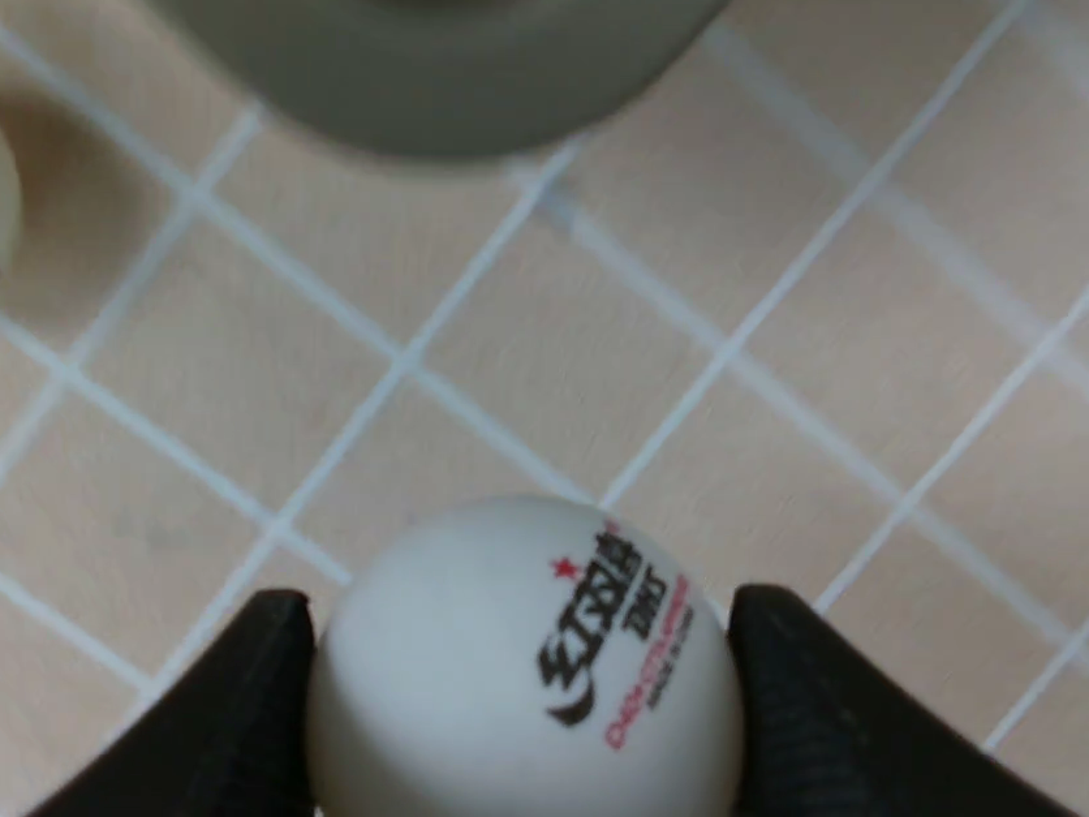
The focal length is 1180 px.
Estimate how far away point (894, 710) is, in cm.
8.9
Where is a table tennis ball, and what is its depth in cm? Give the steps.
Location: (525, 695)
Endpoints: (317, 657), (731, 657)
Apparent span = 731 − 317 = 414 px
Physical span ≈ 3.7 cm
Depth = focal length × physical span ÷ apparent span = 1180 × 3.7 ÷ 414 = 10.5 cm
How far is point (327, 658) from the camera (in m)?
0.105
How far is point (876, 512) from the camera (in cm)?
23.3
